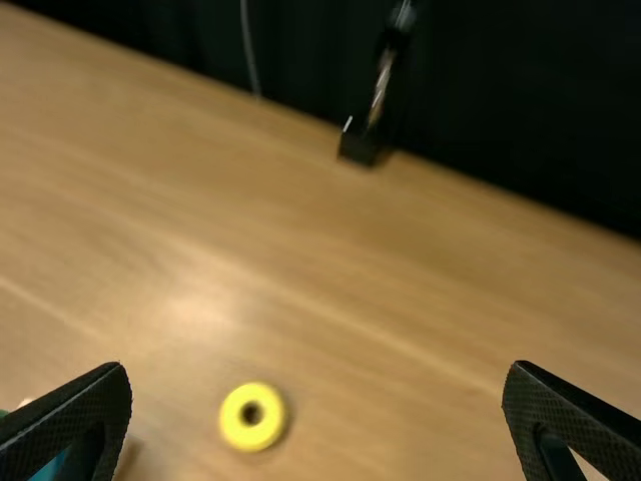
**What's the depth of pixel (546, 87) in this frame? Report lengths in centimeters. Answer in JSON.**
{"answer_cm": 48.3}

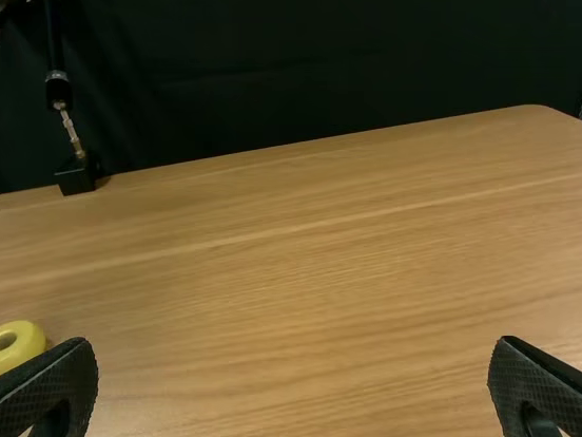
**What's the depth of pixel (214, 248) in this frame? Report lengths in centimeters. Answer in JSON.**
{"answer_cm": 41.1}

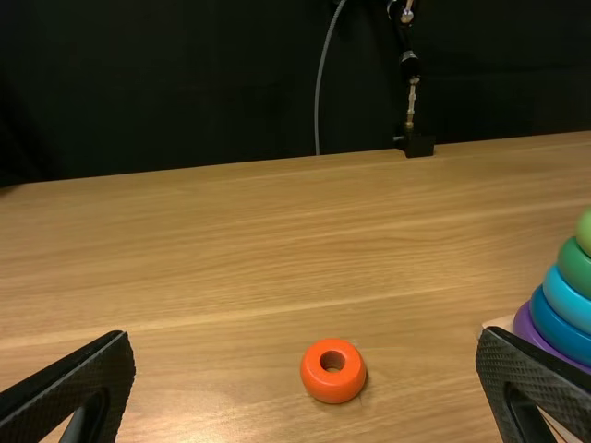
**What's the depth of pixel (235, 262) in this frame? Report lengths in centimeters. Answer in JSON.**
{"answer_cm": 37.1}

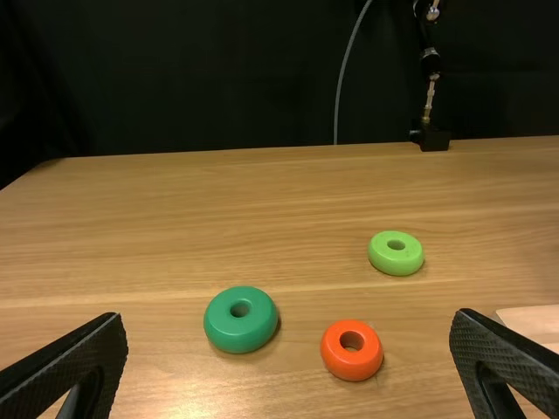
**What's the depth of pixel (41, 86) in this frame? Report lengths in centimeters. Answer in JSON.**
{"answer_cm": 63.4}

